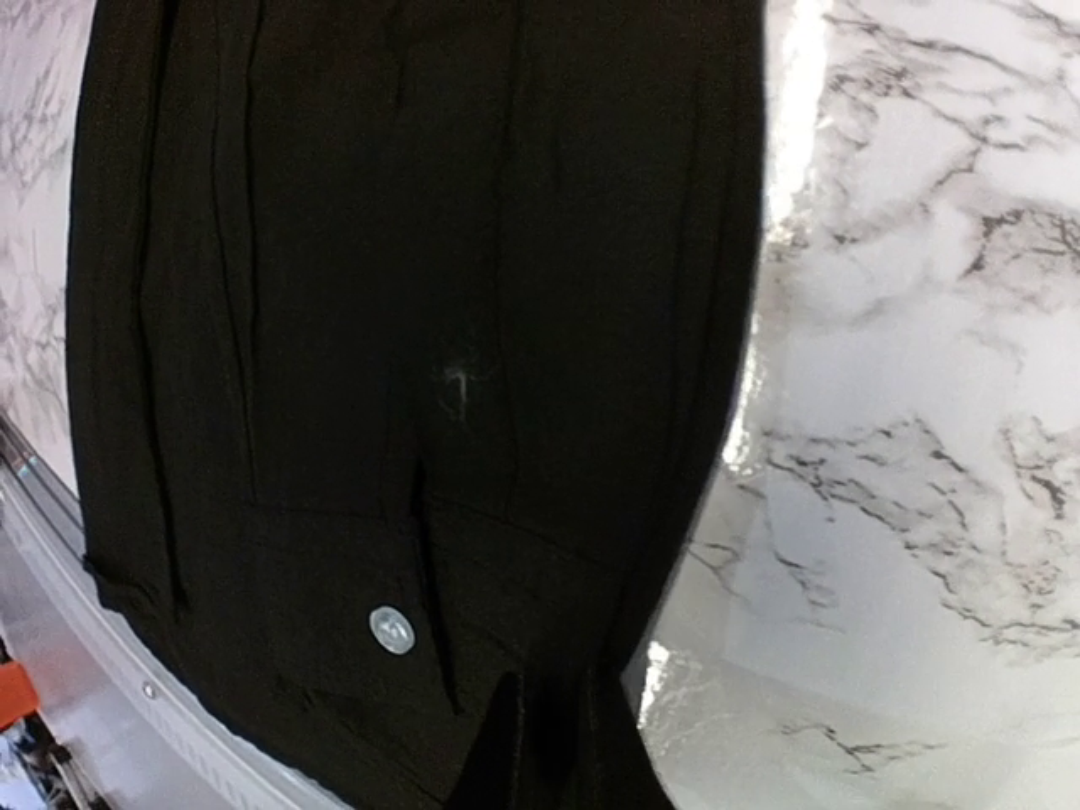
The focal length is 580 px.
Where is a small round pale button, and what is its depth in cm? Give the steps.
Location: (394, 630)
Opposite edges: (372, 610), (411, 649)
Apparent size = √((411 - 372)² + (649 - 610)²) = 55 px
Actual size ≈ 1.2 cm
Depth = focal length · actual size / apparent size = 580 · 1.2 / 55 = 12.7 cm
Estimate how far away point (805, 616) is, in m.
0.089
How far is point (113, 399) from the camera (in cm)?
17.4
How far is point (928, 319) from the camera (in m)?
0.074
